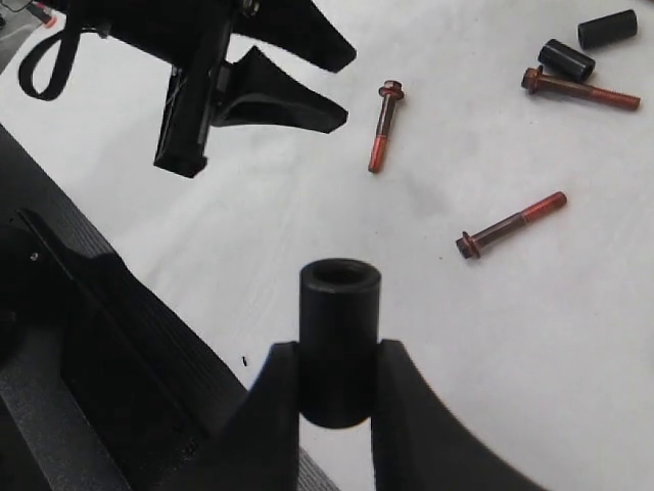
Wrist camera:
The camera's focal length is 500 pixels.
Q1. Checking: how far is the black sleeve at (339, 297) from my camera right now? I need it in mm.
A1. 101

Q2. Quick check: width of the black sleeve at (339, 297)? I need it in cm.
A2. 1.7

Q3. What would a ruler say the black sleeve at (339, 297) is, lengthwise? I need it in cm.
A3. 3.7

